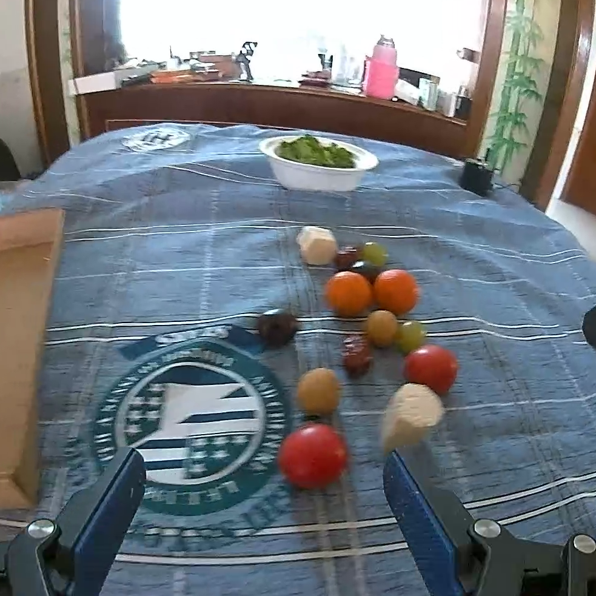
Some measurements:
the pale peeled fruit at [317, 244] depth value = 31.3 cm
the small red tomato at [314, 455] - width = 3.4 cm
